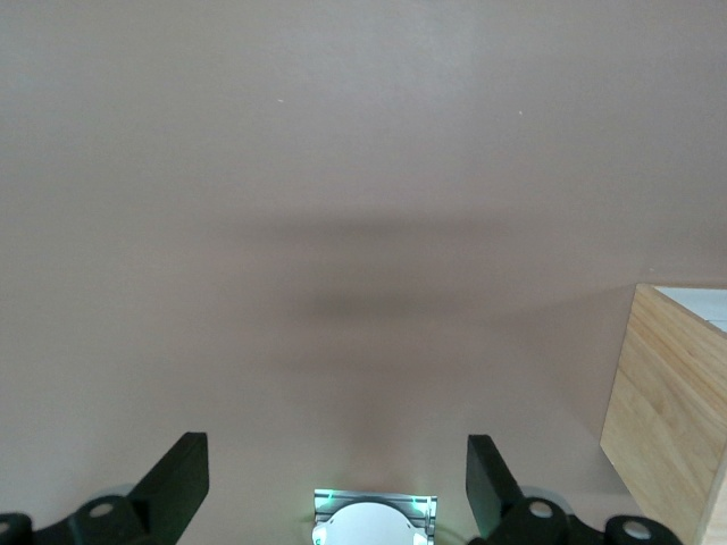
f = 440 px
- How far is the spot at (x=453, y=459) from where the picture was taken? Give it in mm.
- 667 mm or so.
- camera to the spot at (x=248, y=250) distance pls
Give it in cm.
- Around 57.2 cm.
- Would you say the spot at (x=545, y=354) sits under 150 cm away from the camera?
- yes
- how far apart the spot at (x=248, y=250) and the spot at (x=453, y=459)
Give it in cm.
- Looks like 43.4 cm.
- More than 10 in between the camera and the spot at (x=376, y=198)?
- yes
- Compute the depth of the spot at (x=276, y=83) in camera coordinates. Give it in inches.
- Maybe 19.8 in.
